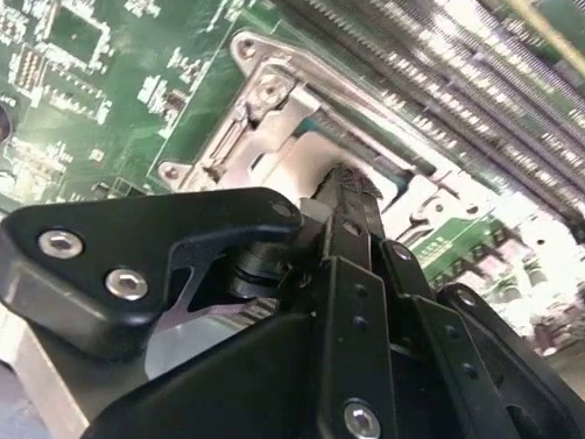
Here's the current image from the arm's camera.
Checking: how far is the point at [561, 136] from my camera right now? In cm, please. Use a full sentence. Along the camera's viewing axis, the point at [561, 136] is 13.9 cm out.
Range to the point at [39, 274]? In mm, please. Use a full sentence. The point at [39, 274] has a depth from the camera of 66 mm.
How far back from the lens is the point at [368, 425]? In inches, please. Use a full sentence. The camera is separated from the point at [368, 425] by 2.5 in.
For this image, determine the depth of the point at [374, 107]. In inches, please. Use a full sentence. The point at [374, 107] lies at roughly 5.6 in from the camera.
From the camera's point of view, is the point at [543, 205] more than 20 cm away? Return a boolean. False
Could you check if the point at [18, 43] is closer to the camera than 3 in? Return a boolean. False
